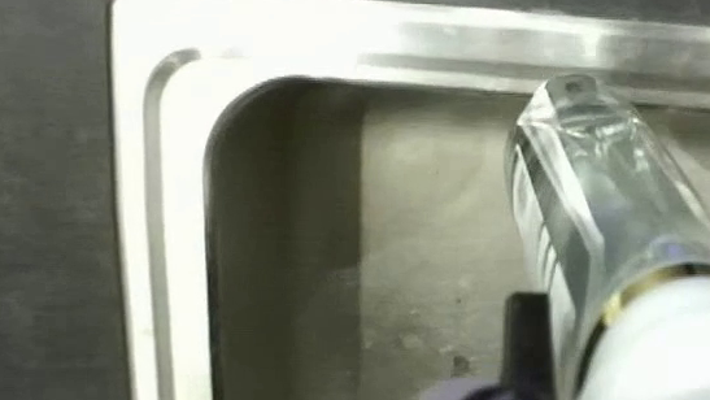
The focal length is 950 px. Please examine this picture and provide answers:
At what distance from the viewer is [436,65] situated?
0.418 metres

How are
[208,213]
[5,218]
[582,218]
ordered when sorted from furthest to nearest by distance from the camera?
1. [5,218]
2. [208,213]
3. [582,218]

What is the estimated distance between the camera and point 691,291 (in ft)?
0.450

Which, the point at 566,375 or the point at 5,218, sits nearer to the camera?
the point at 566,375

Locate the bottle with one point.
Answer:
[618, 200]

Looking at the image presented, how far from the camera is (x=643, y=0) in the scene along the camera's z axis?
1.255 feet

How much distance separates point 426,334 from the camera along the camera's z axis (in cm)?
58.3

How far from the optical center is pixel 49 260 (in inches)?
19.08

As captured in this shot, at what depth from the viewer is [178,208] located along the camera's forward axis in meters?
0.453

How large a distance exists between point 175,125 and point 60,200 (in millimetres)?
76

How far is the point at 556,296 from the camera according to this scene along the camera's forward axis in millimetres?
173

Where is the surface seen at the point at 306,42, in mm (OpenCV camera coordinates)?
(-19, -68, 426)

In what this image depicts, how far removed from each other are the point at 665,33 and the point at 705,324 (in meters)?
0.280

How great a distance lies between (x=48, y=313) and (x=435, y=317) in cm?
21.3

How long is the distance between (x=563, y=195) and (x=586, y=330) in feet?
0.194

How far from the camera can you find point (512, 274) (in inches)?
21.96

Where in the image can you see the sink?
(142,226)

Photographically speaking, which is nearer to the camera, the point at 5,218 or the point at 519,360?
the point at 519,360

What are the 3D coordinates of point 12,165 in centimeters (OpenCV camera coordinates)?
(-15.5, -1.5, 47.6)
